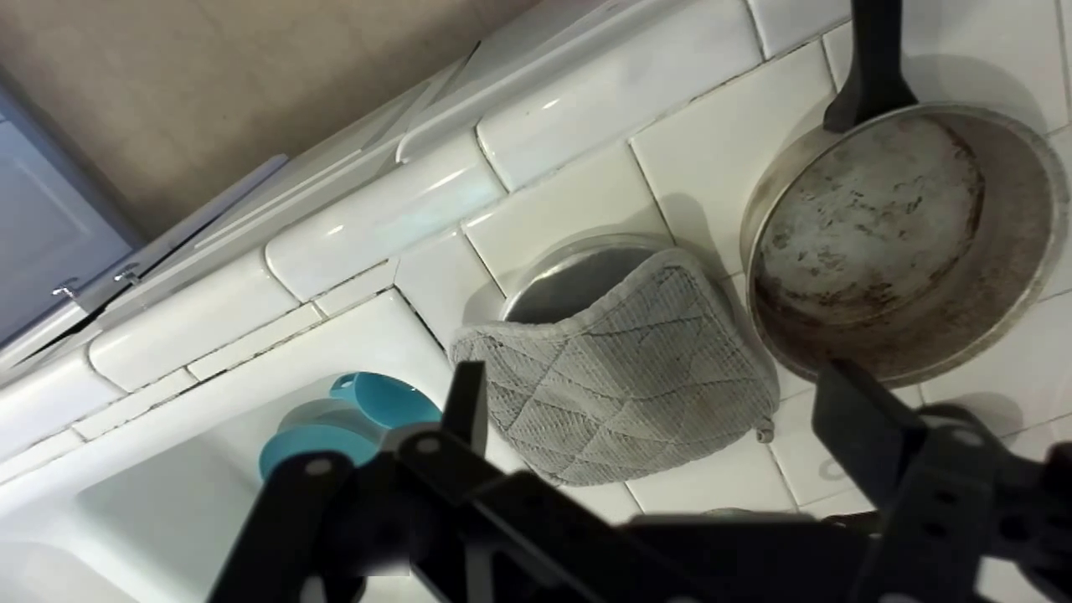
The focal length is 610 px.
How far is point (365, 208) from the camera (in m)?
0.36
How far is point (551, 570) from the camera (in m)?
0.08
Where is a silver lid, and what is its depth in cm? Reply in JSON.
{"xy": [577, 277], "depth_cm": 35.4}
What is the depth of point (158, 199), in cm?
132.4
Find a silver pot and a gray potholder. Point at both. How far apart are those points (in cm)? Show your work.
Silver pot: pixel (904, 243), depth: about 36.9 cm
Gray potholder: pixel (629, 384), depth: about 33.9 cm
Difference across the image: about 18.8 cm
Depth difference = 36.9 - 33.9 = 3.0 cm
Straight-line distance = sqrt(difference across the image^2 + depth difference^2) = sqrt(18.8^2 + 3.0^2) = 19.0 cm
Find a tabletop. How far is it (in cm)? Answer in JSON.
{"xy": [562, 205], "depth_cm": 36.1}
